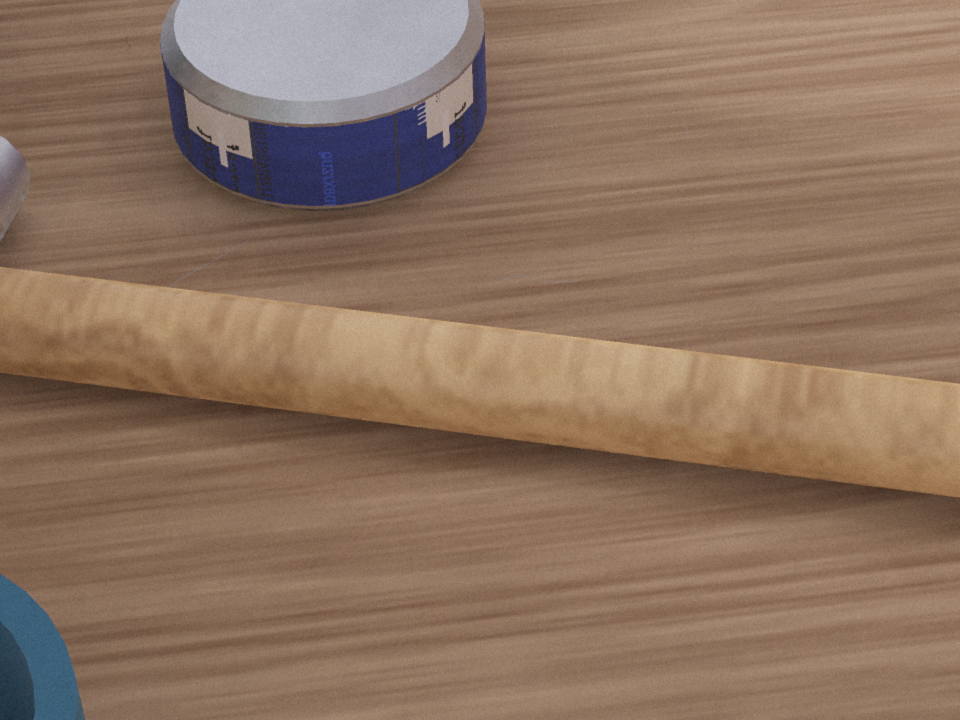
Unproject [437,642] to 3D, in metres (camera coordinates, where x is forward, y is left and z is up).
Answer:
(0.473, 0.009, -0.060)

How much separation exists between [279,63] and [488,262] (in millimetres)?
74

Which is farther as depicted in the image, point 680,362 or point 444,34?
point 444,34

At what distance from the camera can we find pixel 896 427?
19.07 inches

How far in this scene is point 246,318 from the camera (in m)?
0.511

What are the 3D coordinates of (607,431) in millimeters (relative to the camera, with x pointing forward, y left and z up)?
(497, -28, -16)

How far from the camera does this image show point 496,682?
18.28 inches

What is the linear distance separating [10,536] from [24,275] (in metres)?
0.065

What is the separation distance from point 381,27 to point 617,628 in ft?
0.609

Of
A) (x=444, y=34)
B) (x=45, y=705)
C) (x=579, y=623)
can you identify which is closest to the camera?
(x=45, y=705)

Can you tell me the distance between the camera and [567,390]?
496mm

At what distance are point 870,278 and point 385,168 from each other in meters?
0.125

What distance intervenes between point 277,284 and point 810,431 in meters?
0.146

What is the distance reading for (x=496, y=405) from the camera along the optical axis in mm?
500

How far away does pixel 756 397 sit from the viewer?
0.490 metres

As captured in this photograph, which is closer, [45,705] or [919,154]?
[45,705]

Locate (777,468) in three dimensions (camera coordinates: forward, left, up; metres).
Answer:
(0.495, -0.066, -0.024)

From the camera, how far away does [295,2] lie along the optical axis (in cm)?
58.9

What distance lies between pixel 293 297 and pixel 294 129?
4.2 centimetres

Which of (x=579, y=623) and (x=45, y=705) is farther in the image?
(x=579, y=623)

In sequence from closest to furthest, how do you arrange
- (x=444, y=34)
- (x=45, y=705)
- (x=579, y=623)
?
1. (x=45, y=705)
2. (x=579, y=623)
3. (x=444, y=34)

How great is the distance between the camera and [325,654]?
471 millimetres

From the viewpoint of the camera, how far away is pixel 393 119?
561 mm
